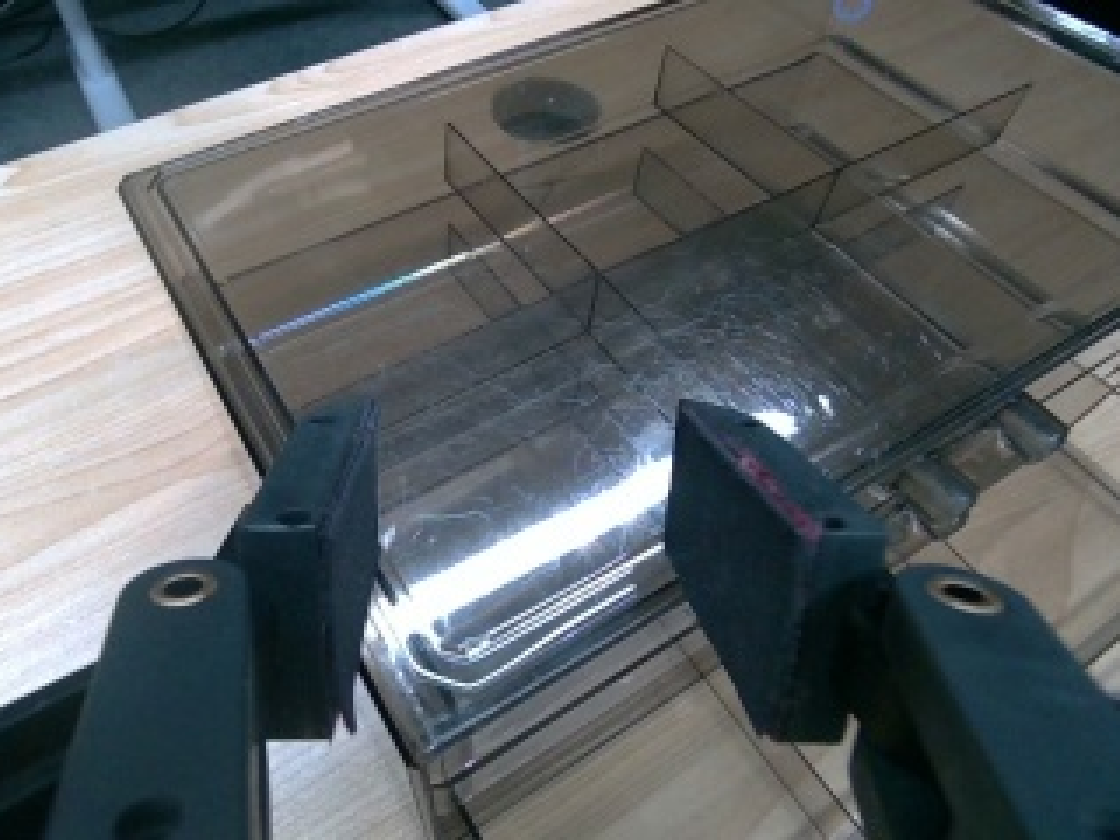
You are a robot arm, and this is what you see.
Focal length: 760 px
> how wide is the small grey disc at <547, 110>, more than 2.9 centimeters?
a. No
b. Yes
a
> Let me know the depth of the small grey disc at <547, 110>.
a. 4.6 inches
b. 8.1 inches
b
